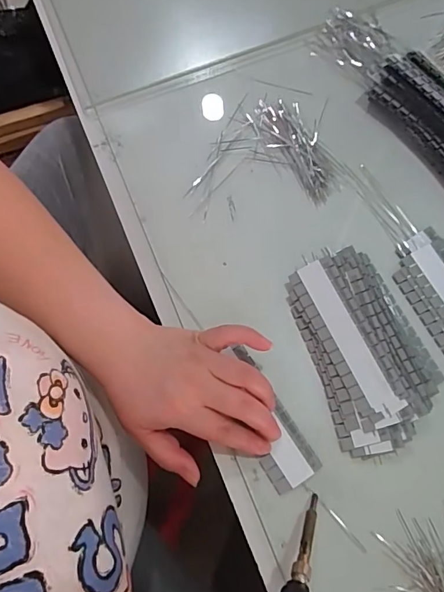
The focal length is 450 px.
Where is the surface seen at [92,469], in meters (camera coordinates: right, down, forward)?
(-0.082, 0.112, 0.288)

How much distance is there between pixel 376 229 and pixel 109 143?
0.271 m

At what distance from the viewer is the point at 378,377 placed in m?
0.345

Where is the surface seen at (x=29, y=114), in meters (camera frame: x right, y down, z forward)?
(-0.296, -0.279, 0.717)

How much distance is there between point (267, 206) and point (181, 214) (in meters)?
0.079

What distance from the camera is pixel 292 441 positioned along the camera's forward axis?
13.83 inches

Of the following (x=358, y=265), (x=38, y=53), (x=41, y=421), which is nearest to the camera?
(x=41, y=421)

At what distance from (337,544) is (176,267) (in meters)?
0.260

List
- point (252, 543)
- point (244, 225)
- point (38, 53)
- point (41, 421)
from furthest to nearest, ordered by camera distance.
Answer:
1. point (38, 53)
2. point (244, 225)
3. point (252, 543)
4. point (41, 421)

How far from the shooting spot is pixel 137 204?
425 millimetres

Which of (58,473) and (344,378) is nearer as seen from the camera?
(58,473)

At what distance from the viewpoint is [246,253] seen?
0.404 meters

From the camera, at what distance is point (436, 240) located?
0.393 metres

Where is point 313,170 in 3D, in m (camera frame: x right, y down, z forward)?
(0.088, -0.118, 0.424)

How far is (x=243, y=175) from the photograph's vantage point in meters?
0.427

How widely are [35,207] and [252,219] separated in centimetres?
18.1

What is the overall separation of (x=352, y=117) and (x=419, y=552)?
1.276 feet

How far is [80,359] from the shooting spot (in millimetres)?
330

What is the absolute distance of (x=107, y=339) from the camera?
1.088 feet

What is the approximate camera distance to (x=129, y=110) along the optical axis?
46.2 centimetres

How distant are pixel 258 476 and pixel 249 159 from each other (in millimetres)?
286

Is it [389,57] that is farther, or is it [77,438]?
[389,57]

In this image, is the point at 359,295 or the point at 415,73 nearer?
the point at 359,295
